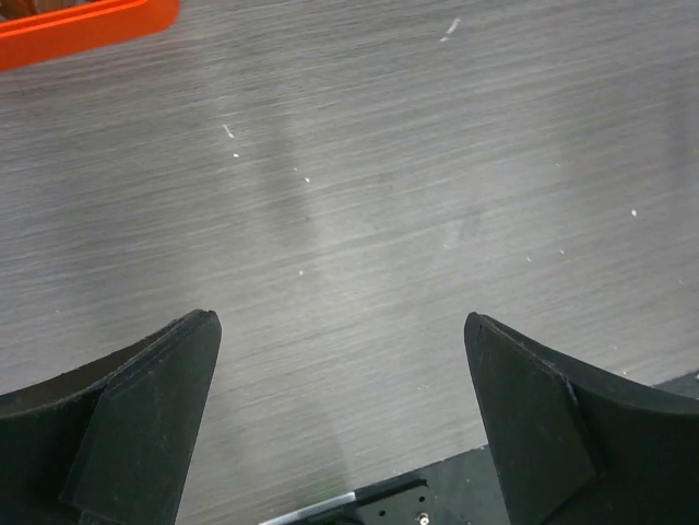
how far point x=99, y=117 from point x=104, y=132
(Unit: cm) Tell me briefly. About 1.0 centimeters apart.
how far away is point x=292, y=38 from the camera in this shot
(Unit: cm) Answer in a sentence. I'd say 30.7 centimeters.
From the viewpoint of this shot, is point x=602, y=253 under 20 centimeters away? no
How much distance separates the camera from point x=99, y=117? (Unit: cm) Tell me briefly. About 29.3 centimeters from the camera.
